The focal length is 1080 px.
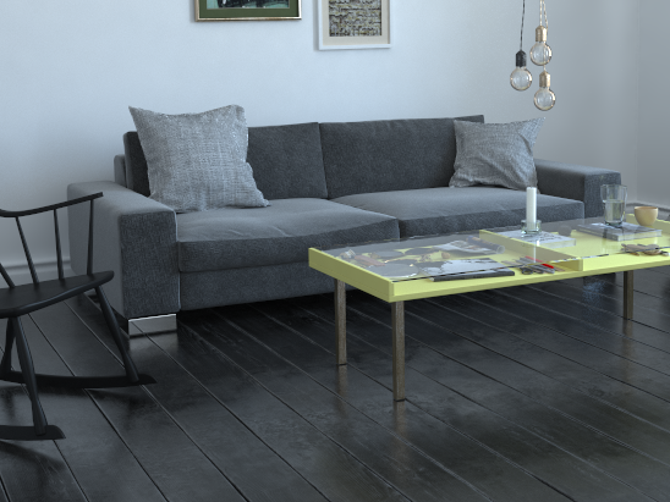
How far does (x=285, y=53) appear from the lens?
5.42 m

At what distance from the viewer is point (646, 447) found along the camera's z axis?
294 centimetres

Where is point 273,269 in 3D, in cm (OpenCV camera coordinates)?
(-25, 7, 433)

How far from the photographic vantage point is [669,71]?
613cm

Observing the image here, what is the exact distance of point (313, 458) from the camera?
292 centimetres

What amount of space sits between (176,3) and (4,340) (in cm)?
189

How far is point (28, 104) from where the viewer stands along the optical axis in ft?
16.2

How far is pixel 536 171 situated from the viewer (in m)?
5.24

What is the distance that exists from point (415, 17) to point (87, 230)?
219 cm

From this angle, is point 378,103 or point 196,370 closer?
point 196,370

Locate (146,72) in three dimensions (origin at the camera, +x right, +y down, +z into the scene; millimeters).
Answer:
(-907, -859, 5144)

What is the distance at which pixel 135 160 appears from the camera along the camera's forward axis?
15.8ft

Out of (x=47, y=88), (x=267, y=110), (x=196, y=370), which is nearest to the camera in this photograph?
(x=196, y=370)

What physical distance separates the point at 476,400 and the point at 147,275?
143cm

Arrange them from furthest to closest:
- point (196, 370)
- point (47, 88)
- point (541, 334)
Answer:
1. point (47, 88)
2. point (541, 334)
3. point (196, 370)

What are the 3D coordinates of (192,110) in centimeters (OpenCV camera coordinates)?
(-70, -69, 527)

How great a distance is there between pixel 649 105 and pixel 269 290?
308 cm

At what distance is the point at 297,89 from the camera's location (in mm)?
5485

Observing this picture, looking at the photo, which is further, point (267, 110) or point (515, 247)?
point (515, 247)

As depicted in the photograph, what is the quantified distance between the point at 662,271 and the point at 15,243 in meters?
3.03

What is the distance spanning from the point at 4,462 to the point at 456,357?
158cm

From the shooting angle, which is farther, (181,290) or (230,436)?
(181,290)

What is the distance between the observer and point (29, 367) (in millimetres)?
3034
